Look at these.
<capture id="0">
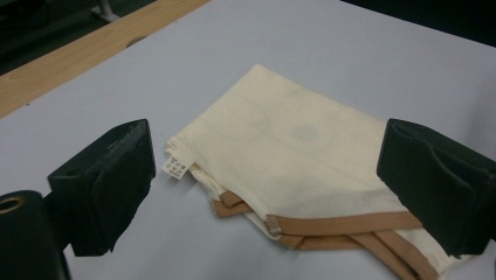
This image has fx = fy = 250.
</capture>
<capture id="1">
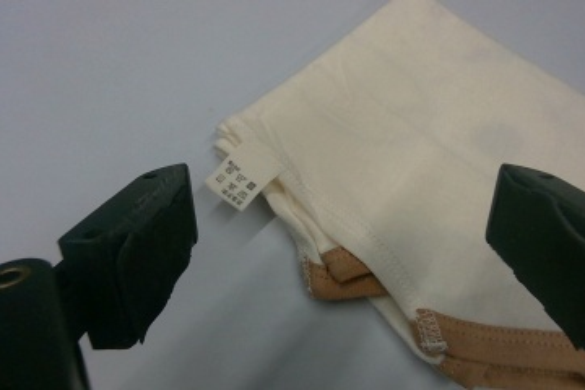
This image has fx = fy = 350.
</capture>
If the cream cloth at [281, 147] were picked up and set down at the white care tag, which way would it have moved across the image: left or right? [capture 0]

left

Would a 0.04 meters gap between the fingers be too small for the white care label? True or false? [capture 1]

false

